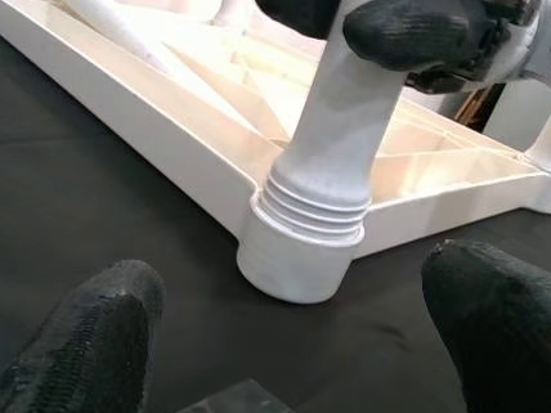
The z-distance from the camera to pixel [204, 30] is 65.8 centimetres.
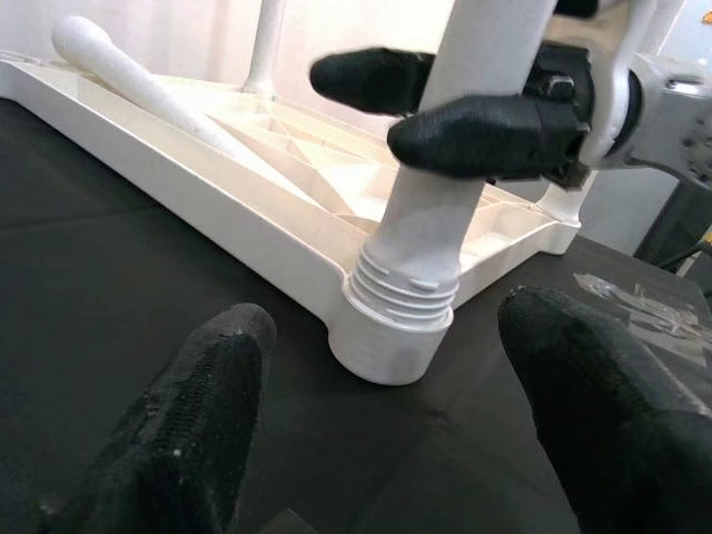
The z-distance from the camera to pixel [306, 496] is 16.9 centimetres.
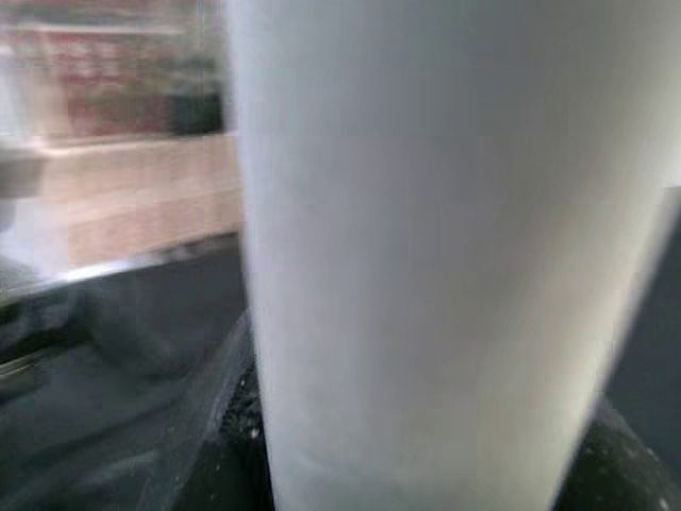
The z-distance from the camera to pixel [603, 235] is 4.3 centimetres.
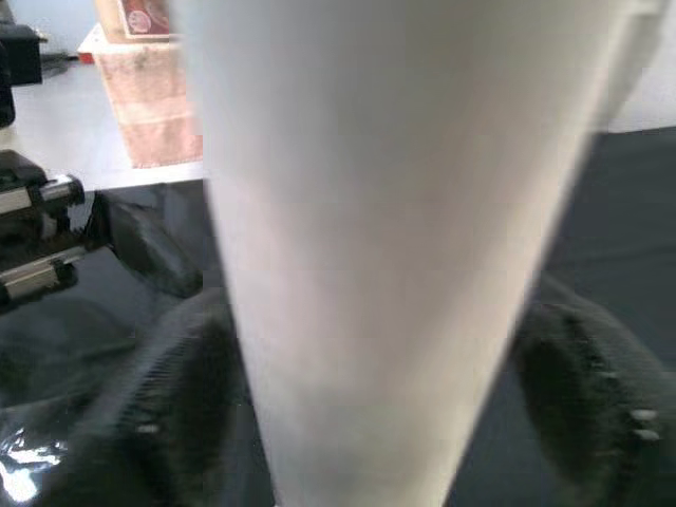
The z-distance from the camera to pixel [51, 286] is 17.3 centimetres.
